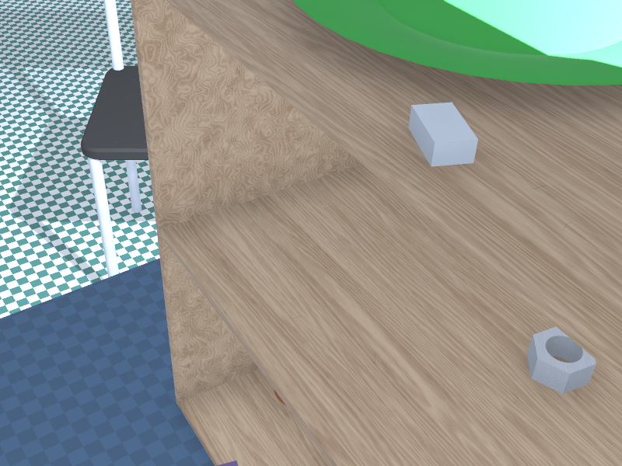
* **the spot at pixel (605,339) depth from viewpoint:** 0.243 m
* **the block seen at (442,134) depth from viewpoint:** 0.317 m
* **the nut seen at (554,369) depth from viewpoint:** 0.507 m
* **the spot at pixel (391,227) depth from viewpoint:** 0.652 m
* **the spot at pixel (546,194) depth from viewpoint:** 0.305 m
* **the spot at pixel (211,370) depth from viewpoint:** 0.776 m
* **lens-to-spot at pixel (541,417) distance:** 0.498 m
